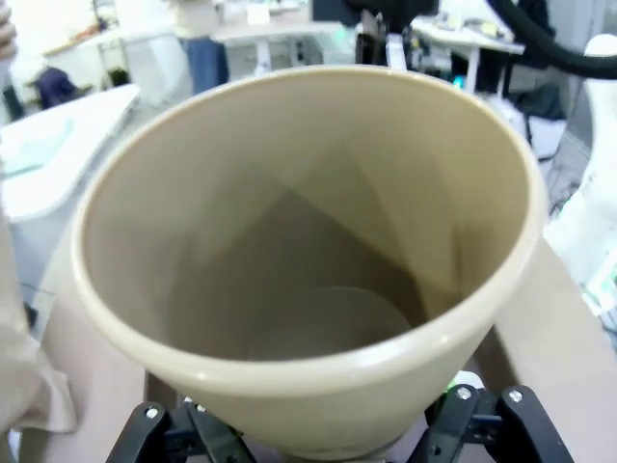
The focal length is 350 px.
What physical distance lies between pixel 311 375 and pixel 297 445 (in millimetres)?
47

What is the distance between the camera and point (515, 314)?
30.0 cm

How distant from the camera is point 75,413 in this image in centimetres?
23.3

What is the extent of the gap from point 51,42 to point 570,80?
232.33 inches

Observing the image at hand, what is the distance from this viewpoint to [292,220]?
0.458 feet

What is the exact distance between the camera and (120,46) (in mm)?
2724

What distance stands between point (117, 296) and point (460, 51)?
89.17 inches

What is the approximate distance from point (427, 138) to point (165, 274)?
0.302 feet

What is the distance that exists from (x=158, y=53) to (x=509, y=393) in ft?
11.856

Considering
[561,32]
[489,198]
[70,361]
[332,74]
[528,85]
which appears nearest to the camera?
[489,198]

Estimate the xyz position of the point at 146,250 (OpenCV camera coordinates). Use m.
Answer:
(-0.047, 0.004, 0.095)

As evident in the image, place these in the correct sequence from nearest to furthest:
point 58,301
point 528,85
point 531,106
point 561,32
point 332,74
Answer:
point 332,74 < point 58,301 < point 531,106 < point 528,85 < point 561,32

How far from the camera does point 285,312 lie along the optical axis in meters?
0.154

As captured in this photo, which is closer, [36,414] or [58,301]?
[36,414]

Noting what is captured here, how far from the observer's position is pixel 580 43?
2213 millimetres

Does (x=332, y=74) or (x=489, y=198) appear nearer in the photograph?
(x=489, y=198)

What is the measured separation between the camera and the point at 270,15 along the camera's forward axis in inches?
71.50

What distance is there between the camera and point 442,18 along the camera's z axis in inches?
64.37

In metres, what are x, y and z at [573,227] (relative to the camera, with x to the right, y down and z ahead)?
(0.443, -0.017, 0.469)

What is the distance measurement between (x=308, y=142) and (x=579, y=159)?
10.410ft

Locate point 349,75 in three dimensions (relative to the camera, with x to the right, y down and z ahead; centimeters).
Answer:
(1.4, -5.3, 10.8)

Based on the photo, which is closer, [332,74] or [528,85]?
[332,74]

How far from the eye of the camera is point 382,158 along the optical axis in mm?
119
